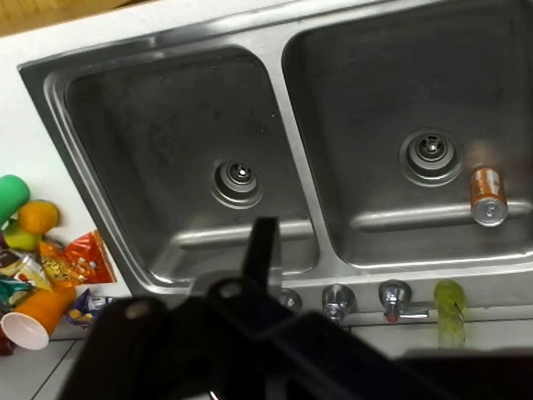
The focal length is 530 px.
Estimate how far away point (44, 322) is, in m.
0.97
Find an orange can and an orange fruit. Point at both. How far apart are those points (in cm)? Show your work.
Orange can: pixel (488, 196), depth ~ 84.5 cm
Orange fruit: pixel (38, 216), depth ~ 96.5 cm
Difference across the image ~ 78.0 cm
Depth difference = 96.5 - 84.5 = 12.0 cm
Distance = sqrt(difference across the image**2 + depth difference**2) = sqrt(78.0**2 + 12.0**2) = 78.9 cm
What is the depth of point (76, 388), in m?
0.09
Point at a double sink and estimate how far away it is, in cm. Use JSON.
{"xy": [293, 115], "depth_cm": 79.1}
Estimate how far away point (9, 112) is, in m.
0.89
